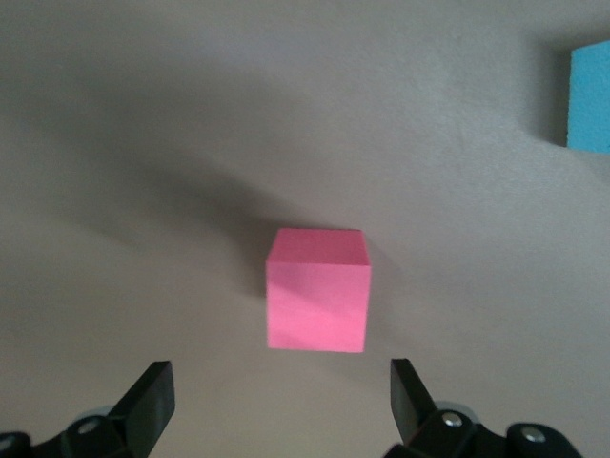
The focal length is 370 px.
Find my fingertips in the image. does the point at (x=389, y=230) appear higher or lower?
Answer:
In the image, the point at (x=389, y=230) appears higher than the fingertips.
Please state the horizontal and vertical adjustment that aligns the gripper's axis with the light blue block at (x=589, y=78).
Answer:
The alignment correction needed for the light blue block at (x=589, y=78) in the gripper frame is 17.0 cm to the right and 13.9 cm up.
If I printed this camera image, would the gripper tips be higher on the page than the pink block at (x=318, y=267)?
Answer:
No.
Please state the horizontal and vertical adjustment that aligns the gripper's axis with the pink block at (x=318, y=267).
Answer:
The alignment correction needed for the pink block at (x=318, y=267) in the gripper frame is 1.7 cm to the right and 3.5 cm up.
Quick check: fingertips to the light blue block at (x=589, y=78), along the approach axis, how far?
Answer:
In the pointing direction, the distance still to close between the jaws and the light blue block at (x=589, y=78) is 5.6 cm.
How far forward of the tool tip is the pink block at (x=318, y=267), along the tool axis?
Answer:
The pink block at (x=318, y=267) lies ahead of the gripper tips, along the gripper axis, by 4.1 cm.
